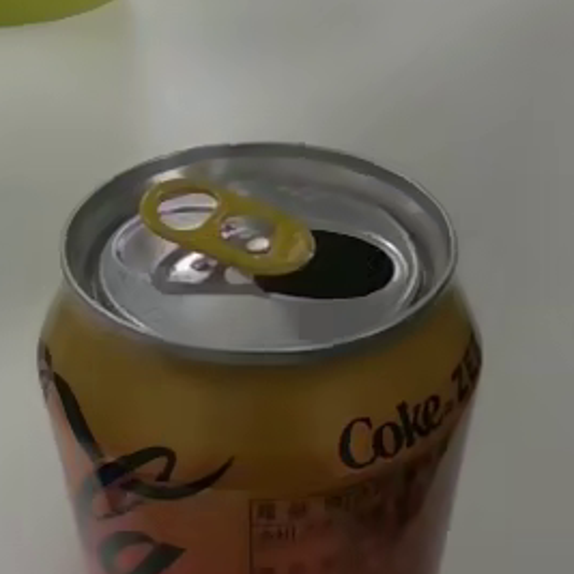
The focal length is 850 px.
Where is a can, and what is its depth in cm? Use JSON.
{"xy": [259, 471], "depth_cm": 10.4}
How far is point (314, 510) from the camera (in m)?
0.109
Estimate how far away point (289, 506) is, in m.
0.108
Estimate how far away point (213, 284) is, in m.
0.113
